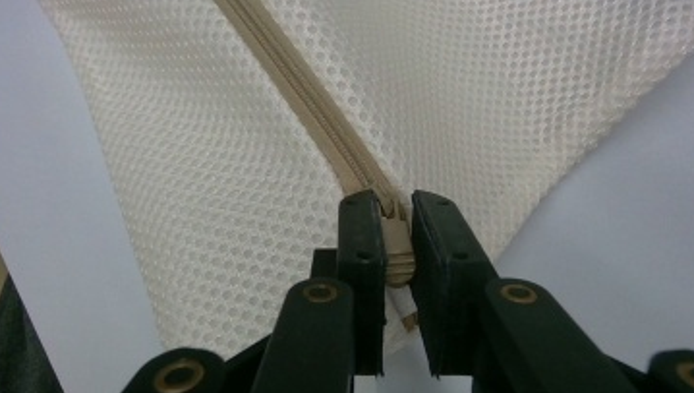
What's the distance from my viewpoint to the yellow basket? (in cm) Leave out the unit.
not in frame
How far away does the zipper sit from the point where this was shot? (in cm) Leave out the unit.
11
